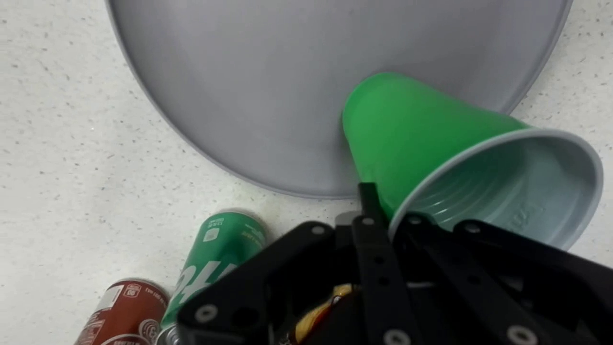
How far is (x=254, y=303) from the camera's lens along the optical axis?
0.282ft

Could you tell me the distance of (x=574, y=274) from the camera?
0.314ft

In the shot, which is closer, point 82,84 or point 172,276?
point 82,84

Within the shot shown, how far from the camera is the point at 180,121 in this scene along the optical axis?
232mm

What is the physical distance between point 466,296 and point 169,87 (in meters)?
0.206

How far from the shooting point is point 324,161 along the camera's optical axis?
25.9 cm

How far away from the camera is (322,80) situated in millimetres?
232

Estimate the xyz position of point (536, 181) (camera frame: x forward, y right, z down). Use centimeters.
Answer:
(15.6, 10.1, 0.6)

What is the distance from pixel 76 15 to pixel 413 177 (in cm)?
21.9

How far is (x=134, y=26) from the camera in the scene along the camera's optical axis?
0.668 feet

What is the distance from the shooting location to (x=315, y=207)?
286mm

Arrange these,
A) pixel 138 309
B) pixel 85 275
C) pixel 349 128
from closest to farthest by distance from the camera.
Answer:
pixel 349 128, pixel 138 309, pixel 85 275

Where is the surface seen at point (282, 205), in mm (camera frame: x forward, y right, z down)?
(284, -22, 30)

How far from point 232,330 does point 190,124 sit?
0.181 m

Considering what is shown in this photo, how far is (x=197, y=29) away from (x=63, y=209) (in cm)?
18.3

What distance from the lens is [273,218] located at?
0.290 metres

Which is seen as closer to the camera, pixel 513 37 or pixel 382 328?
pixel 382 328
